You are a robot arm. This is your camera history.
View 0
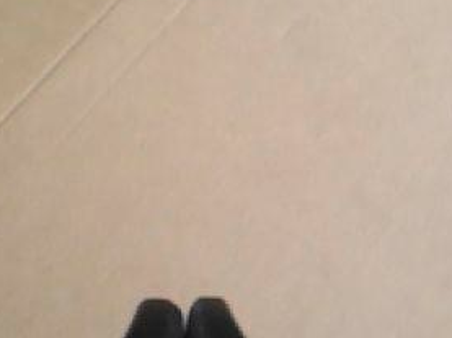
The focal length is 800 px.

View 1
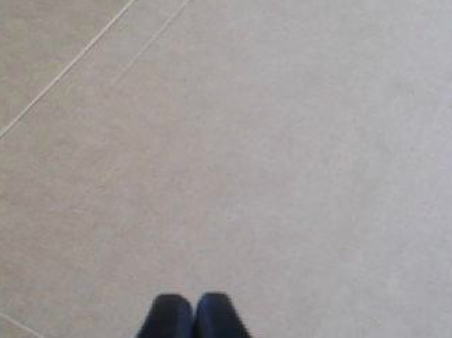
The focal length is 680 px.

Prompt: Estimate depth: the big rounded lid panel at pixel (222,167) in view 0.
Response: 40.8 centimeters

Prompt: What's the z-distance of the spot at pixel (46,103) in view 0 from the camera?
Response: 40.0 centimeters

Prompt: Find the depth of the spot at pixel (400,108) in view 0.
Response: 43.8 centimeters

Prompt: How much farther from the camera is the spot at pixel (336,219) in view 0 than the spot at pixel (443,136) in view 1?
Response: 6.4 centimeters

